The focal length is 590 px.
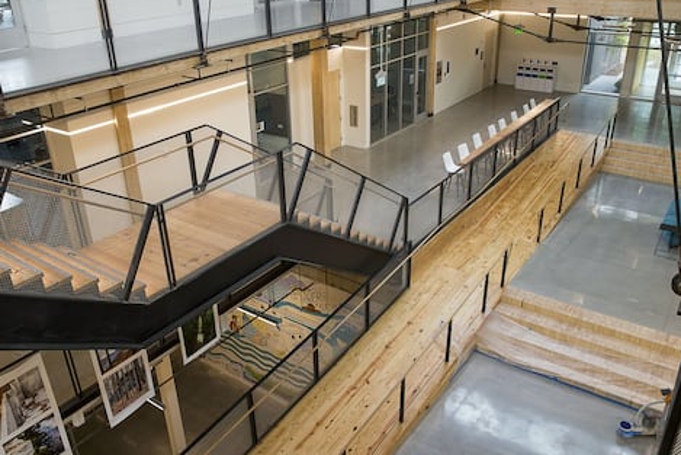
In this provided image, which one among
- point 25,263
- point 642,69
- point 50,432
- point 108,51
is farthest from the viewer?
point 642,69

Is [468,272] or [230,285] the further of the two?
[468,272]

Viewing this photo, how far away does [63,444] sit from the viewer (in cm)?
540

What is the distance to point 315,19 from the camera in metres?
9.62

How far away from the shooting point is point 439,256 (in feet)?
32.9

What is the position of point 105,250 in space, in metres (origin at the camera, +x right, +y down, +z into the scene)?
(-2.11, 0.21, 5.24)

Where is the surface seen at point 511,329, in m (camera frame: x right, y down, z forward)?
(2.57, 1.52, 9.04)

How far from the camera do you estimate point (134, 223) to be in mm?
4822

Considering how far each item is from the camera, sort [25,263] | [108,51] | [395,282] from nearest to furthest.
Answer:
[25,263] → [108,51] → [395,282]

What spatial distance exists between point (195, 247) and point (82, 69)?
8.89 feet

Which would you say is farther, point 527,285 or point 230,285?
point 527,285

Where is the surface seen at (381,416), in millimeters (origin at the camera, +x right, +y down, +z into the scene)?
(482, 2254, 7171)

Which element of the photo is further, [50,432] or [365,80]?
[365,80]

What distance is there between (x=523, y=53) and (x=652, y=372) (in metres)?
14.0

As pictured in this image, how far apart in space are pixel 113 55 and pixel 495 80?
1635 cm

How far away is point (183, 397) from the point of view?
315 inches

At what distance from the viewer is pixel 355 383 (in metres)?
7.61

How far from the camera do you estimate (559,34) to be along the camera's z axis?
1844 cm

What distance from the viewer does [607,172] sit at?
555 inches

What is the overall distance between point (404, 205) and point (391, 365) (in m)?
2.44

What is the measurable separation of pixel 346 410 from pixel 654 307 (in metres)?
5.29

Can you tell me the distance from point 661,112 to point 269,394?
46.8 ft

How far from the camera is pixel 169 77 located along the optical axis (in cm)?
857
